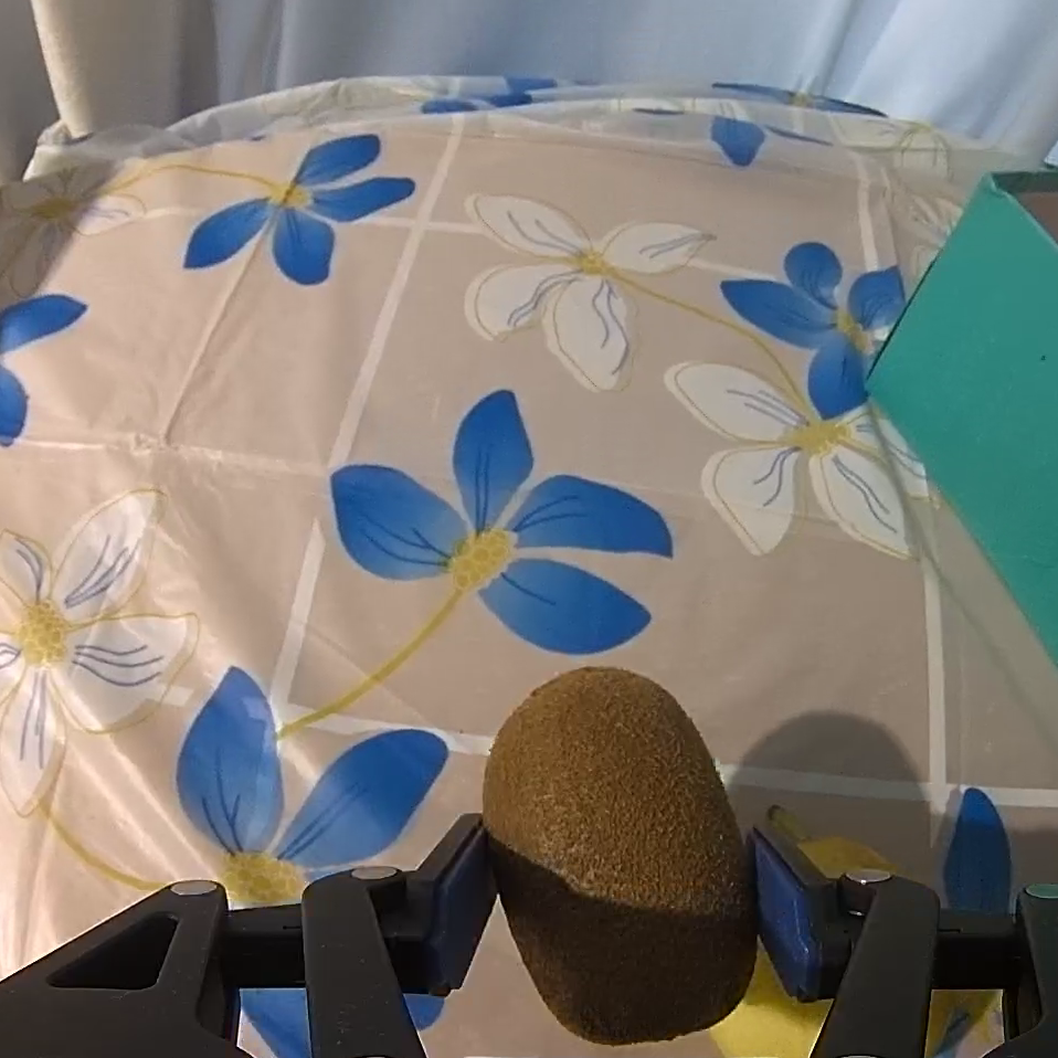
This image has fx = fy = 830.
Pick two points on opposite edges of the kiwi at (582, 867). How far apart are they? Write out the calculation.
True span ~ 4.0 cm
Endpoints: (498, 894), (735, 820)
Apparent span = sqrt((735 - 498)**2 + (894 - 820)**2) = 248 px
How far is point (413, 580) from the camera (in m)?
0.244
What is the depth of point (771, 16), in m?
0.378
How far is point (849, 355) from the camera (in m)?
0.310
